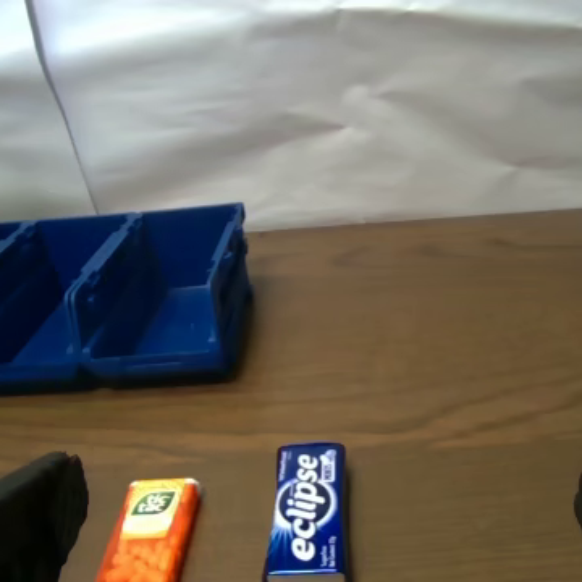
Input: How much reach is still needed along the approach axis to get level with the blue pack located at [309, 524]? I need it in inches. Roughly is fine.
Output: 4in
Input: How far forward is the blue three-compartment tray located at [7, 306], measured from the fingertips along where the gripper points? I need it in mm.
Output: 291mm
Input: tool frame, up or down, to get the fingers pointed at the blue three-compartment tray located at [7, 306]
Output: Down
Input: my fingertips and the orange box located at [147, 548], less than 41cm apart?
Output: Yes
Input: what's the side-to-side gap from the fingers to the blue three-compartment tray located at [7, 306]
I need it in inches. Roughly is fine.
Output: 11in to the left
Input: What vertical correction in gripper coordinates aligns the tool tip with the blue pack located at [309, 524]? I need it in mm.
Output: 147mm down
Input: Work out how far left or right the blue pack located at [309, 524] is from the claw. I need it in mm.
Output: 16mm to the left
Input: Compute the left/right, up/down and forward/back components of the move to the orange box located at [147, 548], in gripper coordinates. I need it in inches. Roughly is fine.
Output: 4in to the left; 6in down; 4in forward
